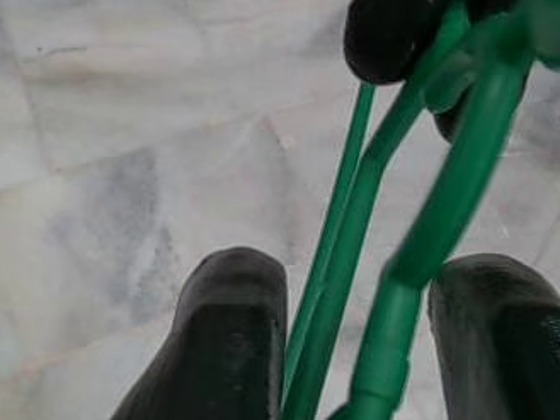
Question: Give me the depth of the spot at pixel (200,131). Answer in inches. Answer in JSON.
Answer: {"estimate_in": 40.0}

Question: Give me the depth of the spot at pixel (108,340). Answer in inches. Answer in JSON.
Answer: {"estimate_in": 33.6}

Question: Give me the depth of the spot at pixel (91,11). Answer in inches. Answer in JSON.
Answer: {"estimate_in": 43.2}

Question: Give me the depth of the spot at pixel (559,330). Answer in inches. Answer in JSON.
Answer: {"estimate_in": 2.7}

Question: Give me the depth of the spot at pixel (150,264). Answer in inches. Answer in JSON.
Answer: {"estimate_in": 35.8}

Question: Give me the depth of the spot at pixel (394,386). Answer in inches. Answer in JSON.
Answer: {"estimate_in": 3.1}

